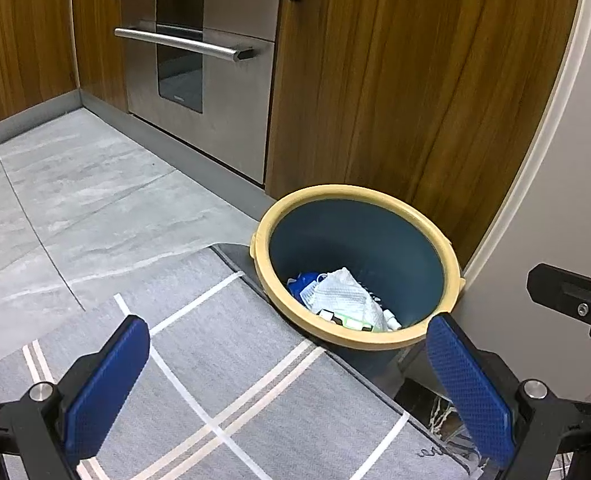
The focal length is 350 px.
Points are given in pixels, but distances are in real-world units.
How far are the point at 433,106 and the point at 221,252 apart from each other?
346 millimetres

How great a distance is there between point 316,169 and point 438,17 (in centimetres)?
34.2

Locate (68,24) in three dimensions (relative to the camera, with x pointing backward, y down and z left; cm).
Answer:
(-93.1, -83.2, 88.4)

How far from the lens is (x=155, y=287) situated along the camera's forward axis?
37.1 centimetres

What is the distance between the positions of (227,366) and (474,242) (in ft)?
1.307

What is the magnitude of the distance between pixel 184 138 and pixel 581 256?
0.864 metres

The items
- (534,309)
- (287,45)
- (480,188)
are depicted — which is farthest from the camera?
(287,45)

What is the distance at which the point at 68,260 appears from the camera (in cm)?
65.2

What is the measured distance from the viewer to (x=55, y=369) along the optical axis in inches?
10.79

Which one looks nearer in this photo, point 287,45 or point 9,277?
point 287,45

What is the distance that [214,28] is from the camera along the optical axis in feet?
1.904

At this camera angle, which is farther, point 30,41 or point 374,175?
point 30,41

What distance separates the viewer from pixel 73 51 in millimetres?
1022

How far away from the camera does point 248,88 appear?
61.3 cm

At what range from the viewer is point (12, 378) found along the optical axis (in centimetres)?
24.9

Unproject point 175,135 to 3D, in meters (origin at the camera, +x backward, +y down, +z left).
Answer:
(-0.851, -0.278, 0.320)

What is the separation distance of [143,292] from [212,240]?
40.2 cm

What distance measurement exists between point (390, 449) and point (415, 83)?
1.450ft

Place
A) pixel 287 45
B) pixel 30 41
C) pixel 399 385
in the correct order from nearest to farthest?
pixel 287 45 < pixel 399 385 < pixel 30 41

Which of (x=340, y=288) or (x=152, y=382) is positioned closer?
(x=152, y=382)

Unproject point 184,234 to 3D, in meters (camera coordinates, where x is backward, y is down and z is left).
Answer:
(-0.763, -0.010, 0.254)

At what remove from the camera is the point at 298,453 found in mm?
262

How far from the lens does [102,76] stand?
0.963 meters
